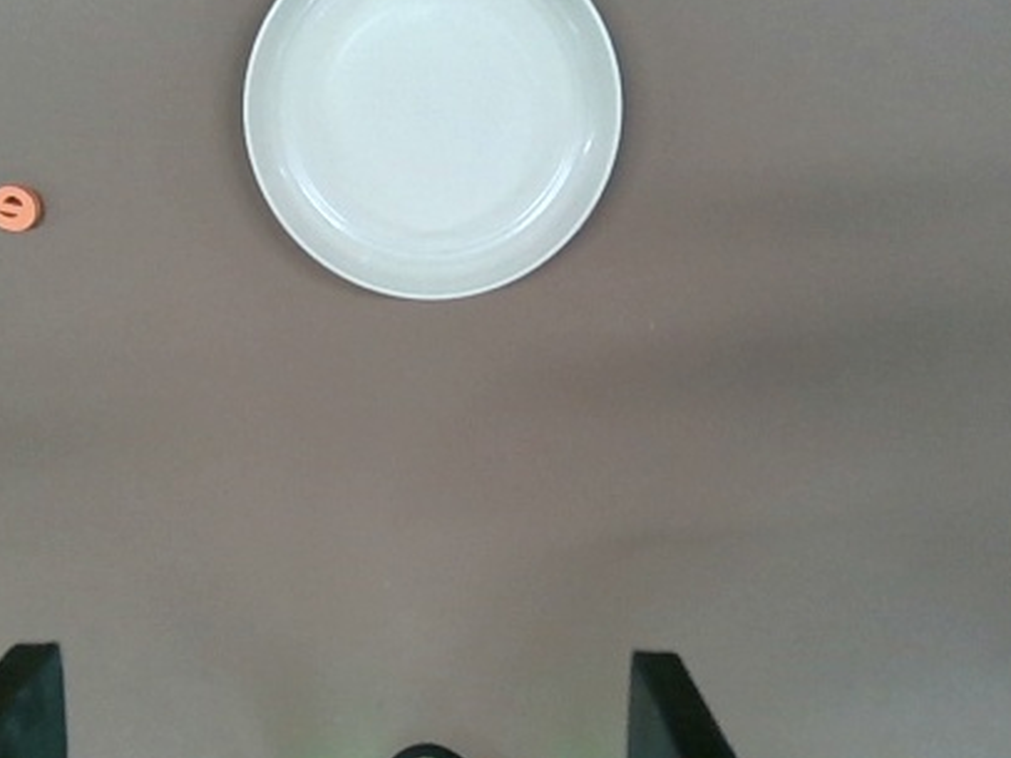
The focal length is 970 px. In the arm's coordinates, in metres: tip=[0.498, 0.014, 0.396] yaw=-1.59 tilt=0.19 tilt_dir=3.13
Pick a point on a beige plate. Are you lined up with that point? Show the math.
Beige plate: at (433, 108)
Spot straight below the gripper: (391, 216)
Offset right in the image ≈ 0.024 m
Offset up in the image ≈ 0.059 m
Image right, in the arm's axes = (cos(yaw), sin(yaw)) = (cos(-1.59), sin(-1.59)) = (-0.019, -1.000)
Image up, in the arm's axes = (-sin(yaw), cos(yaw)) = (1.000, -0.019)
Move = offset right * image right + offset up * image up = 0.024 * (-0.019, -1.000) + 0.059 * (1.000, -0.019) = (0.059, -0.025) m
Target = tip + move = (0.498, 0.014) + (0.059, -0.025) = (0.557, -0.011) m
Distance to move = sqrt(0.059^2 + (-0.025)^2) = 0.064 m
Lined up (within 0.02 m)? 0.064 >= 0.02, so no
